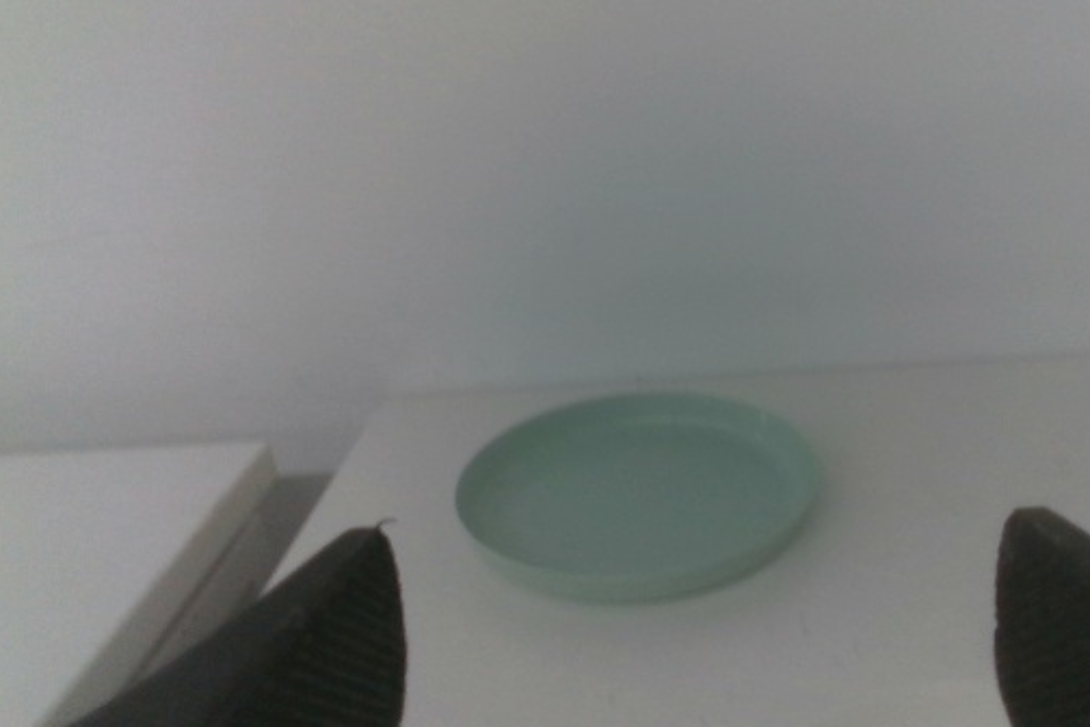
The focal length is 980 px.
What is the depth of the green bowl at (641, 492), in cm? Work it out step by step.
Real size: about 18.8 cm
Opposite edges: (457, 497), (814, 497)
Size in the image = 814 - 457 = 357 px
Depth = focal length * real size / size in the image = 980 * 18.8 / 357 = 51.6 cm
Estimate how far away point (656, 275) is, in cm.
64.0
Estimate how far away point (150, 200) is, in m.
0.618
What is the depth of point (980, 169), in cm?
61.3
